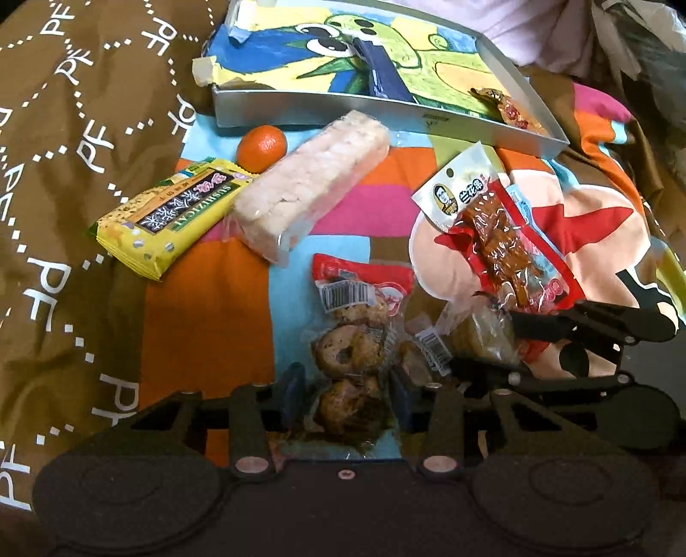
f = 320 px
I'd like to know which is nearer the camera: the point at (x=545, y=249) or the point at (x=122, y=387).
The point at (x=122, y=387)

Depth-wise, the point at (x=548, y=118) or the point at (x=252, y=352): which comes first?
The point at (x=252, y=352)

Range to the point at (x=512, y=243) (millimeters)?
About 227mm

Distance of the point at (x=388, y=194) from the lens (millimeters)?
About 215mm

Give me the depth of the point at (x=356, y=235). Give it in millimeters.
About 198mm

